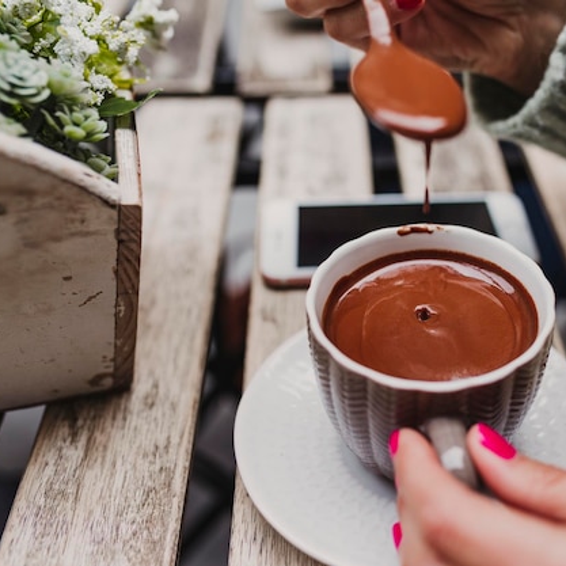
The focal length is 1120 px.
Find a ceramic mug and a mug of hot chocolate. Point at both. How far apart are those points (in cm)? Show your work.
Ceramic mug: pixel (414, 398), depth: about 38.7 cm
Mug of hot chocolate: pixel (428, 338), depth: about 42.7 cm
Difference in the image plane: about 1.9 cm
Depth difference = 42.7 - 38.7 = 4.0 cm
Straight-line distance = sqrt(difference in the image plane^2 + depth difference^2) = sqrt(1.9^2 + 4.0^2) = 4.4 cm
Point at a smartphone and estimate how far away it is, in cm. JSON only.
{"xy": [357, 217], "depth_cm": 57.3}
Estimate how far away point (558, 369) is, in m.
0.48
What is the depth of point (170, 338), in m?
0.51
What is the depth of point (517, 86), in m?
0.60
